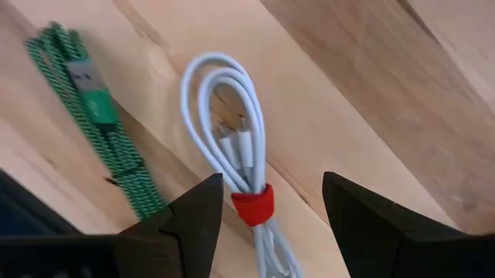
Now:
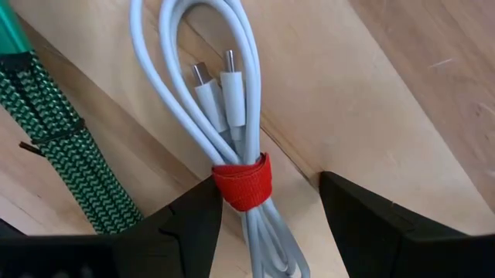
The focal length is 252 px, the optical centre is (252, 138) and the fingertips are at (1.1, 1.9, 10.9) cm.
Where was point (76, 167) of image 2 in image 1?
[139, 194]
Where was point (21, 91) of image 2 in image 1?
[109, 144]
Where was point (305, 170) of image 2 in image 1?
[306, 197]
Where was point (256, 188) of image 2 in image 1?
[262, 210]
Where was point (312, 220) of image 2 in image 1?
[311, 233]
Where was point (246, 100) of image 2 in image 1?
[254, 150]
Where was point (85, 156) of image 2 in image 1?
[145, 185]
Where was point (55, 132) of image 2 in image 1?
[127, 169]
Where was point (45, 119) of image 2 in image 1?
[121, 161]
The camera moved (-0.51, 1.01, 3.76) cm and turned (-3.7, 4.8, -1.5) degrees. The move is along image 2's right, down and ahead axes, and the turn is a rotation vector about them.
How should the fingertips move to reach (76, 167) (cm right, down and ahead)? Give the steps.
Match in image 1: (139, 194)
Lens distortion: small
Corrected for the turn = (139, 194) rotated by (3.7, -4.8, 1.5) degrees = (113, 176)
Disparity in x = 113 − 76 = 37 px
Pixels from centre = 113 − 252 = -139 px
Depth = (focal length × move right − pixels from centre × move ahead) / disparity = (252 × (-0.51) − (-139) × 3.76) / 37 = (-128.52 − (-522.64)) / 37 = 394.12 / 37 = 10.7 cm
Right of the camera = (x − centre x) × depth / focal length = (76 − 252) × 10.7 / 252 = -7.5 cm
Down from the camera = (y − centre y) × depth / focal length = (167 − 138) × 10.7 / 252 = 1.2 cm
From the fingertips = (right, down, depth) − fingertips = (-7.5, 1.2, 10.7) − (1.1, 1.9, 10.9) = (-8.6, -0.7, -0.2) cm
Between the fingers? no
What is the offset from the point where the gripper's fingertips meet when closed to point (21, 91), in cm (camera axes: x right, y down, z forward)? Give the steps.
Match in image 1: (109, 144)
Lens distortion: small
Corrected for the turn = (109, 144) rotated by (3.7, -4.8, 1.5) degrees = (80, 123)
Disparity in x = 80 − 21 = 59 px
Pixels from centre = 80 − 252 = -172 px
Depth = (focal length × move right − pixels from centre × move ahead) / disparity = (252 × (-0.51) − (-172) × 3.76) / 59 = (-128.52 − (-646.72)) / 59 = 518.2 / 59 = 8.8 cm
Right of the camera ≈ -8.2 cm
Down from the camera ≈ -1.7 cm
From the fingertips = (right, down, depth) − fingertips = (-8.2, -1.7, 8.8) − (1.1, 1.9, 10.9) = (-9.3, -3.6, -2.1) cm
Between the fingers? no
